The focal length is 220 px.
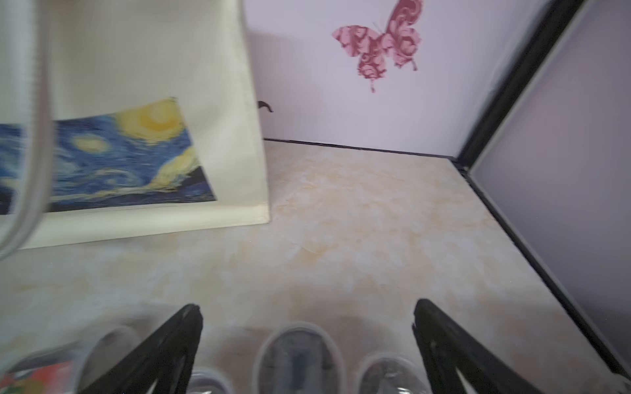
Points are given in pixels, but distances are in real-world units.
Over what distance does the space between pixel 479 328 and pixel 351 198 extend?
0.234 m

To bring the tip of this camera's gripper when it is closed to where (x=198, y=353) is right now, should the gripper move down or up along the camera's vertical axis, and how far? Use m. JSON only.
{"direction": "down", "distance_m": 0.098}

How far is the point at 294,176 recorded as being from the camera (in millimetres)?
434

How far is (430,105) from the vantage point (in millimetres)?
507

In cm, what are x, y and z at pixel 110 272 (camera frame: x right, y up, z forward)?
(-23.9, -9.1, 26.6)

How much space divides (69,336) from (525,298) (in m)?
0.526

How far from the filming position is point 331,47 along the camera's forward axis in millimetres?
443

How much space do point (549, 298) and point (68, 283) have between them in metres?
0.596

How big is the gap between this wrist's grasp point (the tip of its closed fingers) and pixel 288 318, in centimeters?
17.6

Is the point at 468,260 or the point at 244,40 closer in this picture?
the point at 244,40

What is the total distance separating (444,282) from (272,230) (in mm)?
247

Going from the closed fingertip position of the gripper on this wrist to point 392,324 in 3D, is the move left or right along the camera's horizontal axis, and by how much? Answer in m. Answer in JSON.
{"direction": "right", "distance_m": 0.095}

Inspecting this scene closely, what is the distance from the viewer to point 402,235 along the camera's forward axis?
1.142ft

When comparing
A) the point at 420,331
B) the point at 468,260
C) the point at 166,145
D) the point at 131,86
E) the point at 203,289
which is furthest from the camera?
the point at 468,260

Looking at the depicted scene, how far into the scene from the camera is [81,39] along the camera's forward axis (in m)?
0.151

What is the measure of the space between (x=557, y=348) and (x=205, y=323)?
0.395 m

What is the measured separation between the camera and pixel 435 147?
0.563 meters

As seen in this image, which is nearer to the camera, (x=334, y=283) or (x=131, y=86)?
(x=131, y=86)

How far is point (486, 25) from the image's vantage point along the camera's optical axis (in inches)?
16.40

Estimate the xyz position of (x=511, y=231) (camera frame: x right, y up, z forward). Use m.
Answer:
(0.392, -0.071, 0.426)

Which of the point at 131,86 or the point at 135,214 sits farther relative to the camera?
the point at 135,214

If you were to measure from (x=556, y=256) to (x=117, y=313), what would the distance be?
0.640 m

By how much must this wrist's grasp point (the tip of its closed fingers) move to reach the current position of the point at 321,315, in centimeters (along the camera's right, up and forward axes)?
(1.4, -8.1, 15.9)

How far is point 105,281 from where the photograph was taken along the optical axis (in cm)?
25.8

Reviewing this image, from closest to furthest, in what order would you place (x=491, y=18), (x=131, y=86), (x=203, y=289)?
1. (x=131, y=86)
2. (x=203, y=289)
3. (x=491, y=18)

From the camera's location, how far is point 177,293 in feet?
0.843

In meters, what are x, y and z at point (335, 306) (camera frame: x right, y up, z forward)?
(0.031, -0.127, 0.262)
